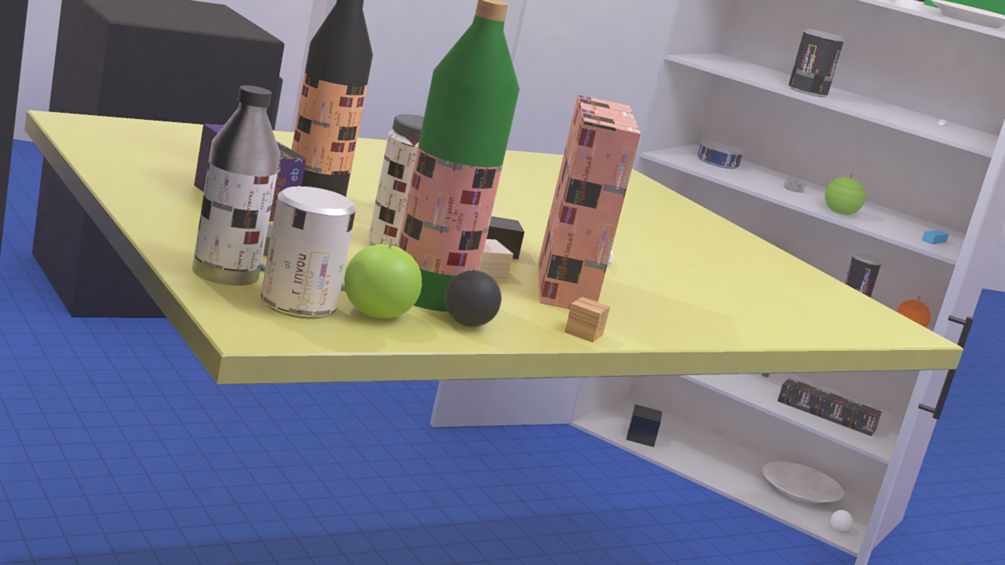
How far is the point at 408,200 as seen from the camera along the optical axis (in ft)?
4.581

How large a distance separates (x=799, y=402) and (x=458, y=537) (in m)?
0.751

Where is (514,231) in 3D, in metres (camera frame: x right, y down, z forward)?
(0.014, -0.060, 1.619)

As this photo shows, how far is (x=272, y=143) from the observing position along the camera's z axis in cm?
132.0

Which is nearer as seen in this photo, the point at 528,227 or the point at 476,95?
the point at 476,95

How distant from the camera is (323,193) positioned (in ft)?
4.312

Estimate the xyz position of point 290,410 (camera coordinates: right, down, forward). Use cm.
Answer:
(-40.1, 24.3, 260.9)

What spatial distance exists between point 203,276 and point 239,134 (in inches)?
5.74

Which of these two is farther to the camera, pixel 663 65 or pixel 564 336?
pixel 663 65

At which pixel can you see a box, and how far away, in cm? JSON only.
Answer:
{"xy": [587, 202], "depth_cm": 146.0}

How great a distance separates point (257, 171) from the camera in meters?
1.311

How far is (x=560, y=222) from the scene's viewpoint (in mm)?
1467

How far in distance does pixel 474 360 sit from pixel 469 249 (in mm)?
130

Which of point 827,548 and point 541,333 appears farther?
point 827,548

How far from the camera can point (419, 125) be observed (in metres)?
1.513

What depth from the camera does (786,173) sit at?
2.768 m

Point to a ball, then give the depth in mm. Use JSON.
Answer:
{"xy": [473, 298], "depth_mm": 1346}

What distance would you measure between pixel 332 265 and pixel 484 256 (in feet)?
0.906

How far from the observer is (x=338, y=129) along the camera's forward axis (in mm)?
1638
